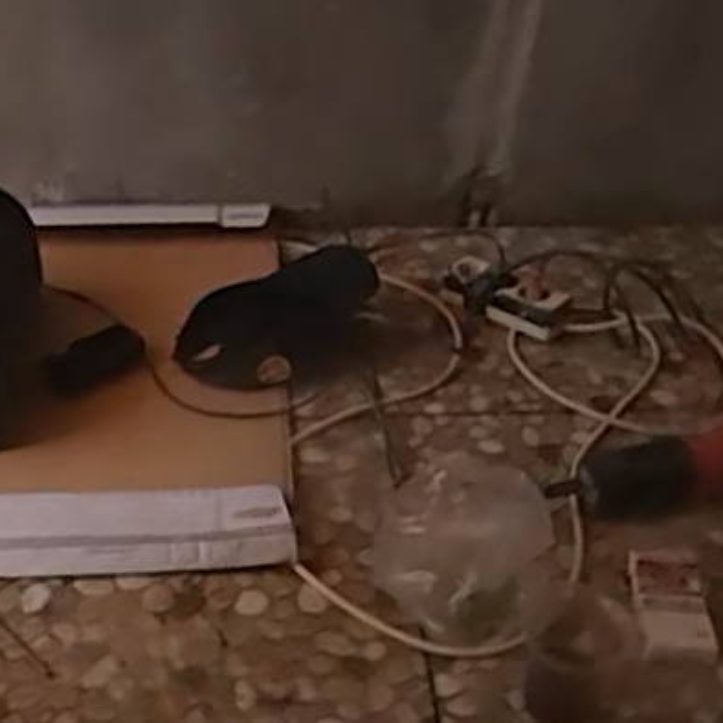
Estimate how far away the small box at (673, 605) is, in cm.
96.3
